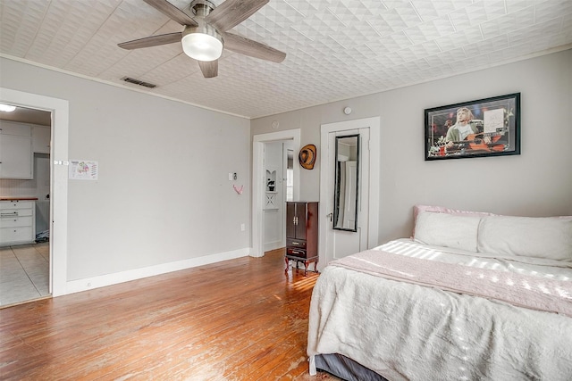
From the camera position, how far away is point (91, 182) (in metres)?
3.42

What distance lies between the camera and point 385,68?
9.95 feet

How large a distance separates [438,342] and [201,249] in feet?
12.4

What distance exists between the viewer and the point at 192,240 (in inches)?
175

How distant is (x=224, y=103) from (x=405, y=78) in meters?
2.58

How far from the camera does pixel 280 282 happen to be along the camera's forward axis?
12.4 feet

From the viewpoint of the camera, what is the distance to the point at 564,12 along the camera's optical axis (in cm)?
206

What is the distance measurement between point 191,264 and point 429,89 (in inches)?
160

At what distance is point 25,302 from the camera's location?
297 cm

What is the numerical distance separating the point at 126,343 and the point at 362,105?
368 cm

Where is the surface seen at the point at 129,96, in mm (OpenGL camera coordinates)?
(-2062, 1234, -3719)

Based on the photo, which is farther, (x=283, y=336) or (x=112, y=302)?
(x=112, y=302)

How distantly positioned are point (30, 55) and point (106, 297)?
8.66 feet

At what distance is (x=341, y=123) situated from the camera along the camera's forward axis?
4.03 metres

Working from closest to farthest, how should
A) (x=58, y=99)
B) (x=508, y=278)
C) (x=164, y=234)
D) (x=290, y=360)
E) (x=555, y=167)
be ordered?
(x=508, y=278)
(x=290, y=360)
(x=555, y=167)
(x=58, y=99)
(x=164, y=234)

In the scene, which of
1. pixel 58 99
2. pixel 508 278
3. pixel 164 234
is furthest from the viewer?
pixel 164 234

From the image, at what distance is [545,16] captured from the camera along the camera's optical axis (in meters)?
2.11

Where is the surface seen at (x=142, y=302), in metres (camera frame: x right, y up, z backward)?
(-1.55, -1.21, -3.05)

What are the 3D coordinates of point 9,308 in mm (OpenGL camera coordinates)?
(-2775, -1183, -2838)

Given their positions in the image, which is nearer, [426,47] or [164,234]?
[426,47]

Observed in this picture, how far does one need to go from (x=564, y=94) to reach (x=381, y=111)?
1706 millimetres

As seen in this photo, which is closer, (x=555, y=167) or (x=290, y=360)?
(x=290, y=360)

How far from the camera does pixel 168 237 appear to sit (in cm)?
414
